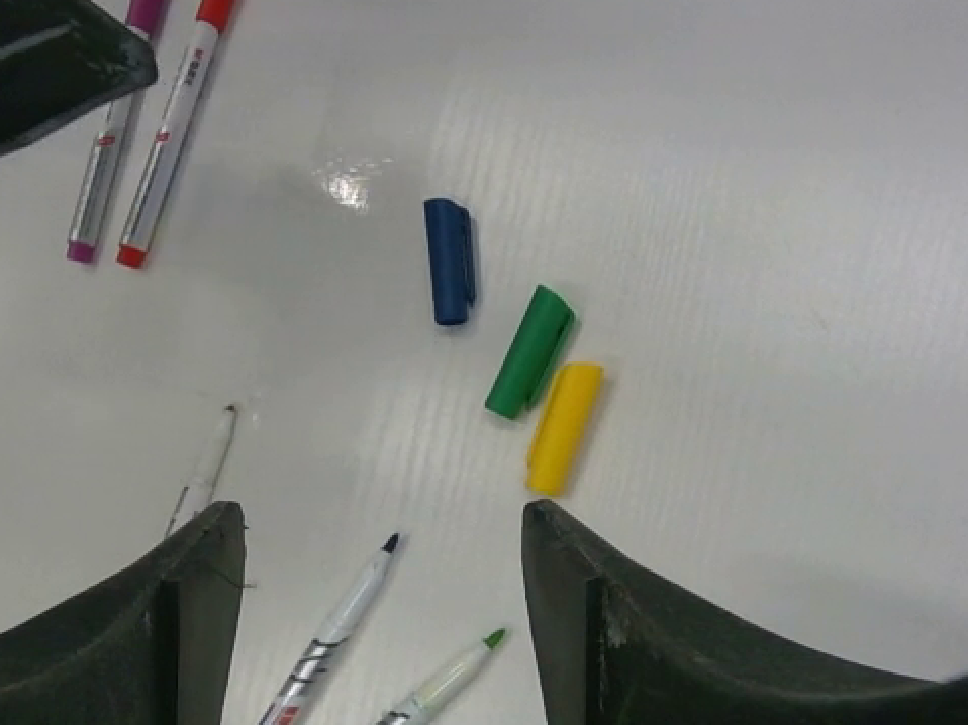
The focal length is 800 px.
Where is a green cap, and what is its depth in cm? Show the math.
Pixel: (546, 326)
Edge pixels: (505, 417), (558, 297)
Size in the image = sqrt((558 - 505)^2 + (417 - 297)^2) = 131 px
Physical size: about 4.0 cm
Depth = focal length * physical size / size in the image = 800 * 4.0 / 131 = 24.4 cm
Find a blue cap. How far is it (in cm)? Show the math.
Pixel: (447, 221)
Edge pixels: (446, 199), (458, 324)
Size in the image = sqrt((458 - 446)^2 + (324 - 199)^2) = 126 px
Physical size: about 4.1 cm
Depth = focal length * physical size / size in the image = 800 * 4.1 / 126 = 26.0 cm
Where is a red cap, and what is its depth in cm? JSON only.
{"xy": [209, 13], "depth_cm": 31.2}
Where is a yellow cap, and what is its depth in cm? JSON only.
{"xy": [578, 382], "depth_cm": 23.6}
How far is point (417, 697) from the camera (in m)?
0.249
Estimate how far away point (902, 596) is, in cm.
20.4
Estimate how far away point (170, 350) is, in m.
0.311
